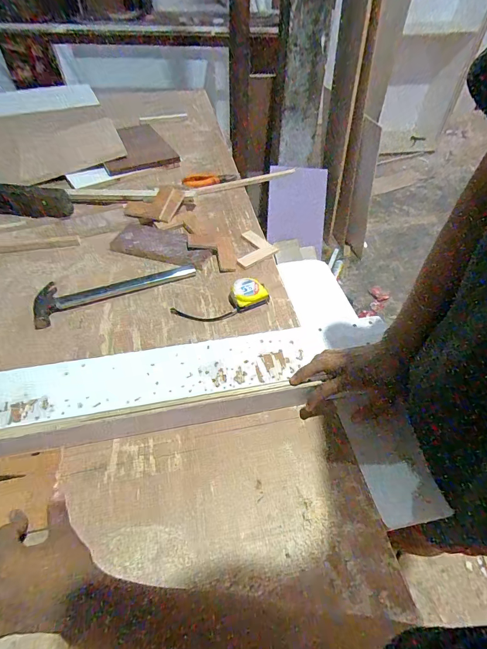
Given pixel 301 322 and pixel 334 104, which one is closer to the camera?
pixel 301 322

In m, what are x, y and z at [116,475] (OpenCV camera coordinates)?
(-0.173, 0.205, 0.454)

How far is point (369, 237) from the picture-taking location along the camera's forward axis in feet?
7.311

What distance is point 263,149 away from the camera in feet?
6.227

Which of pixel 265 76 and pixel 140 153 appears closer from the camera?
pixel 140 153

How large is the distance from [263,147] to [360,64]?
0.582m

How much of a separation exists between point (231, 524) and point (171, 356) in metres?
0.270

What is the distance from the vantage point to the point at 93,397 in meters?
0.514

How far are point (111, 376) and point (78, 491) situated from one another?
169 millimetres

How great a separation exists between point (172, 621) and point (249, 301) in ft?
1.571

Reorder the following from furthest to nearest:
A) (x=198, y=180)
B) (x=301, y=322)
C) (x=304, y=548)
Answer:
(x=198, y=180) > (x=301, y=322) > (x=304, y=548)

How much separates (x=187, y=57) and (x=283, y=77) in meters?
1.111

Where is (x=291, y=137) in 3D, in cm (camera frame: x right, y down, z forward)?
(25.5, -100.2, 178.6)

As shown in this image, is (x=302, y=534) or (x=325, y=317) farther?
(x=325, y=317)

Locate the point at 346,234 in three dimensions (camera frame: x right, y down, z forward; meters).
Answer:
(0.657, -0.575, 2.128)

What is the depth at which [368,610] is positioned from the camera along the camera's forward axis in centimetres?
36.6

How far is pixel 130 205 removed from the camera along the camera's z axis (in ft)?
2.865

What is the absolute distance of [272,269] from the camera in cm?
75.1

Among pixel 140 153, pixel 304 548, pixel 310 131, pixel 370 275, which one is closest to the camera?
pixel 304 548

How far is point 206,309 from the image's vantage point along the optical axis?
67.1cm

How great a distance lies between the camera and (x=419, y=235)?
7.710 ft

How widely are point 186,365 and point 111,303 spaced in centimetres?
23.4

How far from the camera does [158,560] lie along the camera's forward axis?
0.393 m
